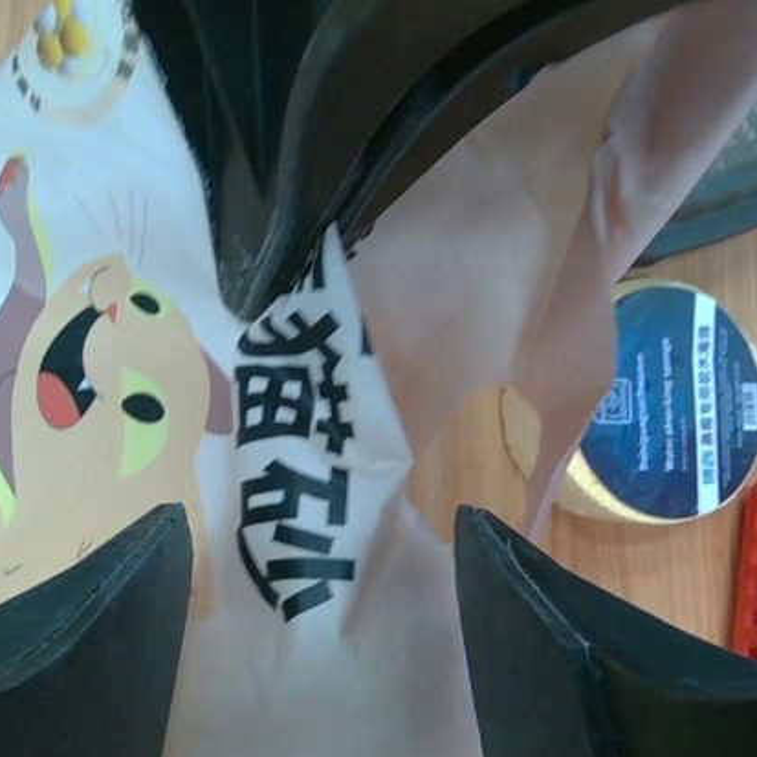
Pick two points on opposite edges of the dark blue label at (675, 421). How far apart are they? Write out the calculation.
True size ≈ 9.5 cm
Edge pixels: (652, 516), (707, 298)
Size in the image = sqrt((707 - 652)^2 + (516 - 298)^2) = 225 px
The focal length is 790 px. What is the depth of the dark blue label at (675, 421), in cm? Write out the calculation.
Depth = focal length * true size / size in the image = 790 * 9.5 / 225 = 33.4 cm
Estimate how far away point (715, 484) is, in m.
0.322
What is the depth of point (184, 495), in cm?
17.7
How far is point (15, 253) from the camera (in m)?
0.195
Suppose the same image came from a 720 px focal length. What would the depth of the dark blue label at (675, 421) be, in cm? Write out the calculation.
Depth = focal length * true size / size in the image = 720 * 9.5 / 225 = 30.4 cm
